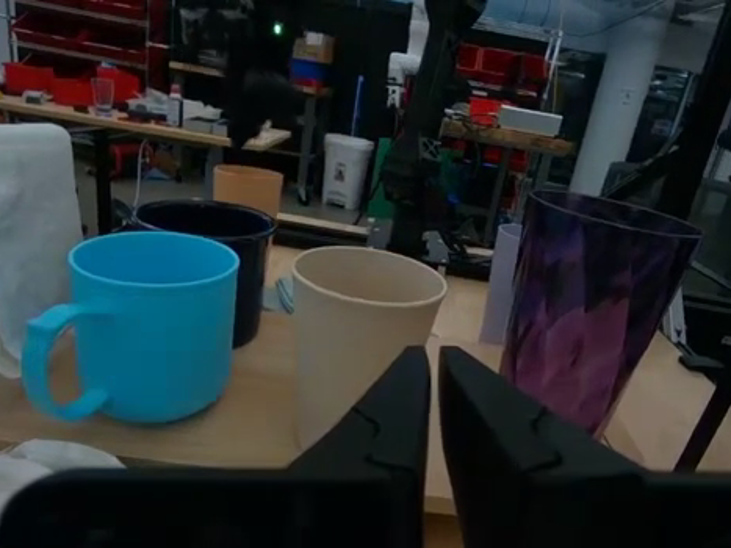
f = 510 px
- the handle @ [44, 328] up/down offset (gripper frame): down: 3.9 cm
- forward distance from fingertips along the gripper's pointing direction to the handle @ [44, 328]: 10.7 cm
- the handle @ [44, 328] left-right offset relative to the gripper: left: 16.7 cm
